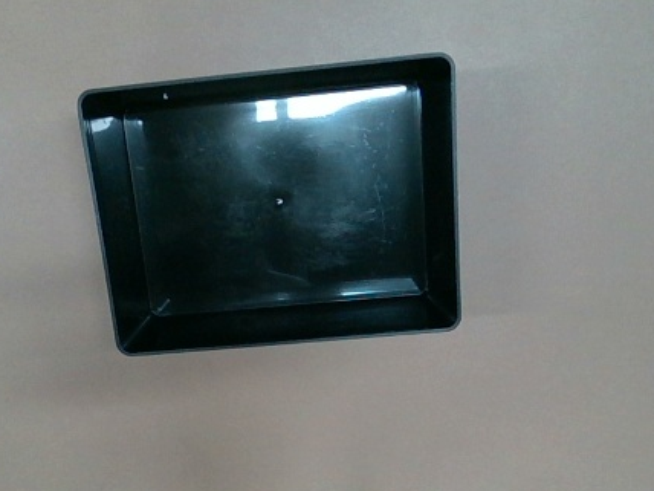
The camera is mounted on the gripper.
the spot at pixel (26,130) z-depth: 0.600 meters
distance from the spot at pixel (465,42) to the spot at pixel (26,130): 0.451 meters
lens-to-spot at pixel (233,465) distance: 0.672 meters
